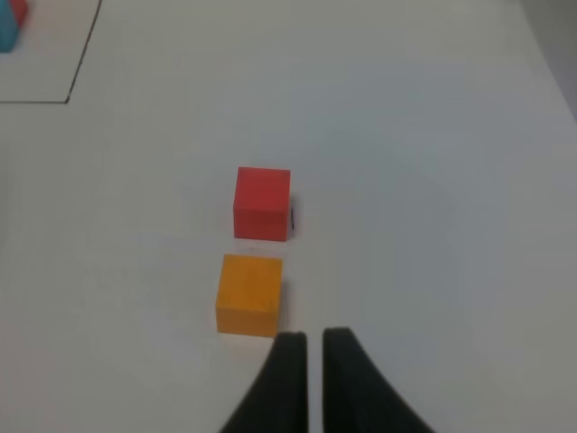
Given the spot at pixel 403,18 and the spot at pixel 129,393, return the one closer to the camera.
The spot at pixel 129,393

is the camera less than 100 cm away from the spot at pixel 300,206
Return a boolean.
True

Estimate depth: the spot at pixel 110,369.
36.3 cm

What distance separates the spot at pixel 32,122 from the camera?
49.7 cm

Which sits closer to the camera, the spot at pixel 519,407 or the spot at pixel 18,27, in this frame?
The spot at pixel 519,407

